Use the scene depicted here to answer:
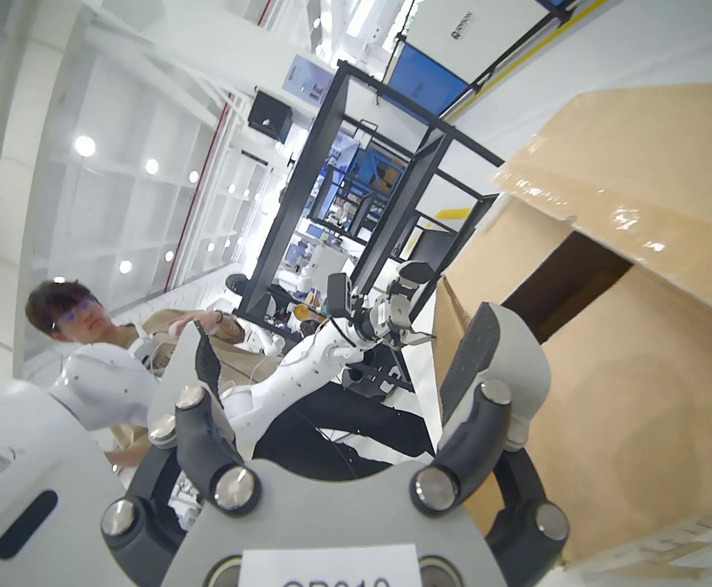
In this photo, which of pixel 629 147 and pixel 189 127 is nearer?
pixel 629 147

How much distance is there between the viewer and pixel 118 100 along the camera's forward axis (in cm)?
331.6

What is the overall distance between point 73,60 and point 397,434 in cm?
465.6

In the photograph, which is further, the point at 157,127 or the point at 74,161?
the point at 157,127

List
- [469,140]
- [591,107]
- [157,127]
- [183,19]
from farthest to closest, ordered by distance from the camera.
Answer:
[157,127] → [183,19] → [469,140] → [591,107]

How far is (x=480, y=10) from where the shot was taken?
1.972 metres

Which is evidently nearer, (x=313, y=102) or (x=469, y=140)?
(x=469, y=140)

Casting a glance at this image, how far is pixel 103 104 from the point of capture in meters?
3.171

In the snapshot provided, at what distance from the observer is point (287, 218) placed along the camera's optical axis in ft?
2.787

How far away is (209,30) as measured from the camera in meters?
2.677

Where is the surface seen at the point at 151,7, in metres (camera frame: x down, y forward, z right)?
(-2.943, 2.478, -2.032)

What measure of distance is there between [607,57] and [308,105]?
257.9 centimetres

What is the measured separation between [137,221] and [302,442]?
5393mm

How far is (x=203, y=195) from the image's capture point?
5334 mm

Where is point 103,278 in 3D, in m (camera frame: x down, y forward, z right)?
(-0.169, 4.392, -4.075)

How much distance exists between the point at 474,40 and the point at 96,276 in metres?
5.934

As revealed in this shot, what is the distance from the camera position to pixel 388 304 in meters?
0.436

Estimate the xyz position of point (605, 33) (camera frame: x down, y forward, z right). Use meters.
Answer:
(-1.480, 1.309, 1.501)

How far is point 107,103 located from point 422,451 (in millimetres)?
4989

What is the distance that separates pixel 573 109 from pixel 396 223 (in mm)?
561

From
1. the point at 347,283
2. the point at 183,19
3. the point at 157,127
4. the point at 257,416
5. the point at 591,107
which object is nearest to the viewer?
the point at 591,107

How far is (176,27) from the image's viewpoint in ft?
8.715

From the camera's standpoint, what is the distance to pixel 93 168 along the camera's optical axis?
3.449 metres
